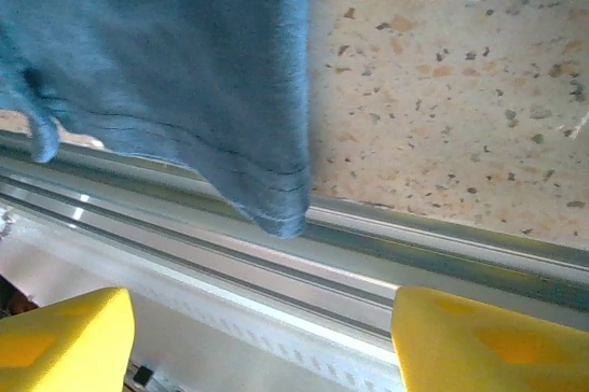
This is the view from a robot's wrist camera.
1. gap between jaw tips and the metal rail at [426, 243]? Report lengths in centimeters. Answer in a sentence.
The distance separating the metal rail at [426, 243] from the fingertips is 8 centimeters.
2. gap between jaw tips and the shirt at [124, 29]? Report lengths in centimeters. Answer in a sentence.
The distance separating the shirt at [124, 29] from the fingertips is 8 centimeters.
